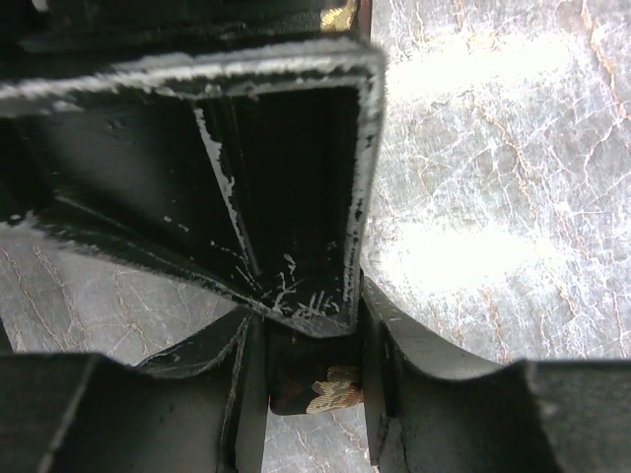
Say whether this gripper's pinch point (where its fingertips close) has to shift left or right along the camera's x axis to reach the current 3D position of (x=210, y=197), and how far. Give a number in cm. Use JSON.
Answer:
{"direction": "left", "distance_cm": 1.8}

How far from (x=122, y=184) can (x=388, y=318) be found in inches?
2.71

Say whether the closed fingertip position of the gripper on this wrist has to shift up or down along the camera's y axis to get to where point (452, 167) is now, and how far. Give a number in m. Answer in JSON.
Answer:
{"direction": "up", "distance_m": 0.049}

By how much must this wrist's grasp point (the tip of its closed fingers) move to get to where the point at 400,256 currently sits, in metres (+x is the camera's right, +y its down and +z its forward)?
(0.037, -0.010, 0.022)

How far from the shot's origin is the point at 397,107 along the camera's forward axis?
0.526 feet

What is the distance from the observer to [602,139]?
161mm

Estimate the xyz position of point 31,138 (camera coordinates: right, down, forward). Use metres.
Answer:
(-0.043, -0.015, 0.056)

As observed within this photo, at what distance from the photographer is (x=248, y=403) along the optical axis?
0.085 metres

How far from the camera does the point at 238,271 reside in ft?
0.277

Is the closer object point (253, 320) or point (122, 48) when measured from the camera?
point (122, 48)

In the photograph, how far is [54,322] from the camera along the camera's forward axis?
0.593 feet

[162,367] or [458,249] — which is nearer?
[162,367]

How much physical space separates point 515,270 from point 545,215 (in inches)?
1.07

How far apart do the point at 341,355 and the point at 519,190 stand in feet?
0.347

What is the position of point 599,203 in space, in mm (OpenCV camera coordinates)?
(120, -15, 165)

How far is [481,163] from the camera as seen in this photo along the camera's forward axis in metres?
0.164

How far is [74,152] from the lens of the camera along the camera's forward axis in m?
0.059

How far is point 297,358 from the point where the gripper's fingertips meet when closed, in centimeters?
3.3

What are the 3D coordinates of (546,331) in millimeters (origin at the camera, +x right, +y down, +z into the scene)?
(104, 43, 176)

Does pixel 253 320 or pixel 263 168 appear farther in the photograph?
pixel 253 320

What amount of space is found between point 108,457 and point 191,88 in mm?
41

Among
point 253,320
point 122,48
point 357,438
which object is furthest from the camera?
point 357,438

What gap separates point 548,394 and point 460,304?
0.493 ft

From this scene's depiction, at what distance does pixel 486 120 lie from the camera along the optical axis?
0.160 meters

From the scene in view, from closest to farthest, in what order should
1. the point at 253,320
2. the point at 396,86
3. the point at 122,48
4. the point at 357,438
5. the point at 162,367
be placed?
the point at 122,48, the point at 162,367, the point at 253,320, the point at 396,86, the point at 357,438

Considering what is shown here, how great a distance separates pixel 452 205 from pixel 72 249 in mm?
142

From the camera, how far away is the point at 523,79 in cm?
15.7
